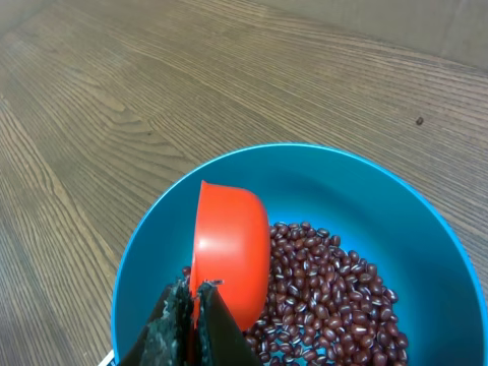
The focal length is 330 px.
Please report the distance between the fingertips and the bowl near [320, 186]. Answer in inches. Approximately 5.4 in.
